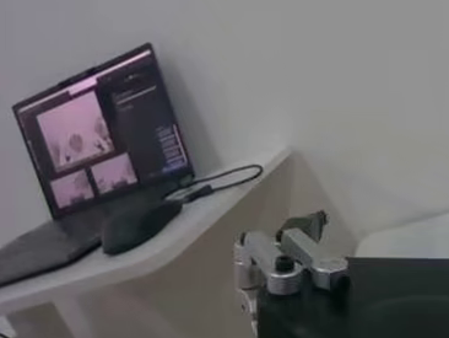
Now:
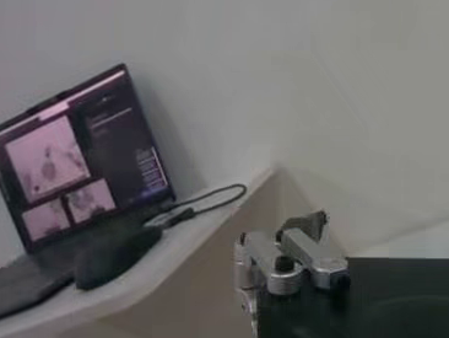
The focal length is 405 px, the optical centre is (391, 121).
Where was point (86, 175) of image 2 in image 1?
[110, 148]
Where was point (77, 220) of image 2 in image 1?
[101, 191]
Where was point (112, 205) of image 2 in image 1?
[134, 179]
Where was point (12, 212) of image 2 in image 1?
[41, 180]
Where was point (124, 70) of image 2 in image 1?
[150, 50]
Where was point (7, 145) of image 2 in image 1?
[38, 117]
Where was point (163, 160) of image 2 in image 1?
[184, 138]
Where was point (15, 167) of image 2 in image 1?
[45, 138]
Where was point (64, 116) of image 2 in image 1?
[92, 91]
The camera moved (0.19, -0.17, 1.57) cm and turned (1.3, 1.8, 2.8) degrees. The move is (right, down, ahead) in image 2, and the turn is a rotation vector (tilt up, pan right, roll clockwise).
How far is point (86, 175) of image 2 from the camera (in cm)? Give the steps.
In image 1: (110, 148)
Lens distortion: small
Without the rotation = (110, 148) rotated by (-1.3, -1.8, -2.8) degrees = (92, 172)
Parallax in x = 92 − 86 = 6 px, too small to triangulate
Depth ≈ 72.7 cm
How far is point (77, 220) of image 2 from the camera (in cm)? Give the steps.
In image 1: (101, 191)
Lens distortion: small
Without the rotation = (101, 191) rotated by (-1.3, -1.8, -2.8) degrees = (84, 217)
Parallax in x = 84 − 77 = 7 px, too small to triangulate
Depth ≈ 74.1 cm
